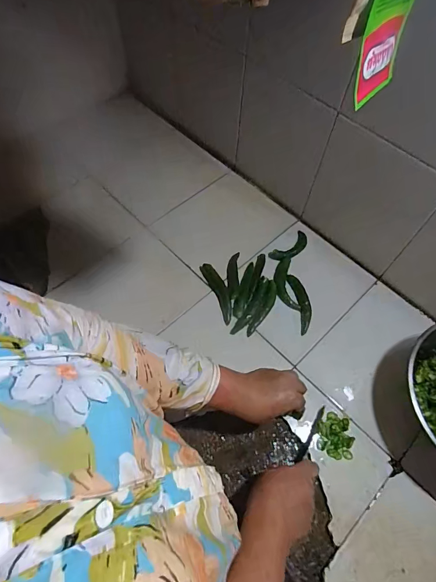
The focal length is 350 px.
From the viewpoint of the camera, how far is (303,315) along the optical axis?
2.017 feet

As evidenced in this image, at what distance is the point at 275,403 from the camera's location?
471 mm

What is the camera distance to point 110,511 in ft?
0.717

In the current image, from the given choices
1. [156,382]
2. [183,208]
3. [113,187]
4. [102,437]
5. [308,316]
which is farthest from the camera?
[113,187]

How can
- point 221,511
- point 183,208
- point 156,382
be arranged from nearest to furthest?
point 221,511 → point 156,382 → point 183,208

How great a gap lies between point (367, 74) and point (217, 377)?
349mm

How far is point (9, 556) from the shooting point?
160 mm

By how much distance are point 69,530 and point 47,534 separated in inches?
0.56

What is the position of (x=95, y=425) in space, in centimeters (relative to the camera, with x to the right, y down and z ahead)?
(-8.1, 8.9, 22.9)

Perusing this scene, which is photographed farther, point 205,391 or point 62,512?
point 205,391

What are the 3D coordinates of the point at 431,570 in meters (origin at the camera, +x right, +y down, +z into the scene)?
(0.280, 0.367, 0.456)

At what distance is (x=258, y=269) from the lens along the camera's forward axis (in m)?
0.674

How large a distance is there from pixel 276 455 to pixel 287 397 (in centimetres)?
11.7

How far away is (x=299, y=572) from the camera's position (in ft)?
1.504

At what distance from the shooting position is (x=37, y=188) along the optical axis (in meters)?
0.716

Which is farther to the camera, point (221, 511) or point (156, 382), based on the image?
point (156, 382)

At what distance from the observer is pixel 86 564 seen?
178mm

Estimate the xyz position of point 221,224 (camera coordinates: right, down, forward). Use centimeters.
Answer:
(0.8, -14.8, 77.3)

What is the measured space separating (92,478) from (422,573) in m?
0.492

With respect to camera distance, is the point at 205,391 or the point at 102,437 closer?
the point at 102,437

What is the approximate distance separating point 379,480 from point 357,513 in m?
0.057

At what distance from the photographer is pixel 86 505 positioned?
20.4cm

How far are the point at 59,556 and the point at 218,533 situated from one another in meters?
0.182
